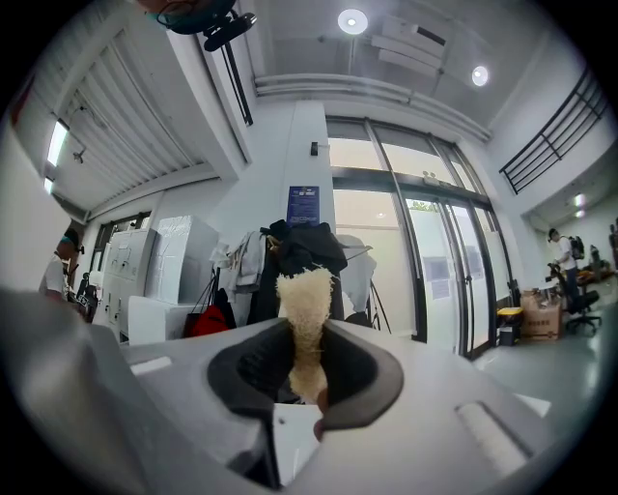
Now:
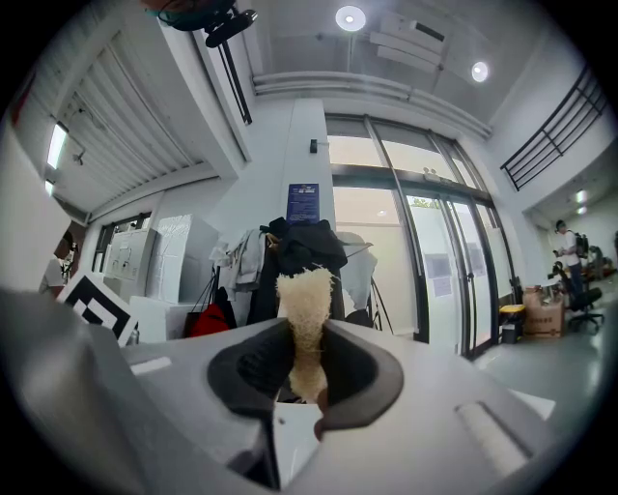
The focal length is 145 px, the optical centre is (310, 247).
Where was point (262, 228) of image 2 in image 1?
[262, 230]
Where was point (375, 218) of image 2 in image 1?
[374, 220]
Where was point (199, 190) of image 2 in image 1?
[199, 191]
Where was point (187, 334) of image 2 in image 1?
[187, 334]
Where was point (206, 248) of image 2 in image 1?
[206, 250]
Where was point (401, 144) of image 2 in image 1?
[401, 147]
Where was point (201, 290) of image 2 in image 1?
[201, 291]
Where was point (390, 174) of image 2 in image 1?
[390, 177]
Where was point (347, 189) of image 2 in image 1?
[347, 192]
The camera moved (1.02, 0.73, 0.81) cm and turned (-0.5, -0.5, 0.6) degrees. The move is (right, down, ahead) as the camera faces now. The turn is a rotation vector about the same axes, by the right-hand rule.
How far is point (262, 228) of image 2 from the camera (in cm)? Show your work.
In image 1: (262, 230)
Lens distortion: small
With the camera's turn undone = (262, 230) rotated by (0.5, 0.5, -0.6) degrees = (263, 229)
Shift in x = 263 - 262 = 1 px, too small to triangulate
Depth ~ 100.8 cm
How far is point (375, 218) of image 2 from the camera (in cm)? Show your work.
In image 1: (374, 220)
Lens distortion: small
With the camera's turn undone = (374, 220) rotated by (0.5, 0.5, -0.6) degrees = (375, 218)
Shift in x = 375 - 375 = 0 px, too small to triangulate
Depth ~ 173.4 cm
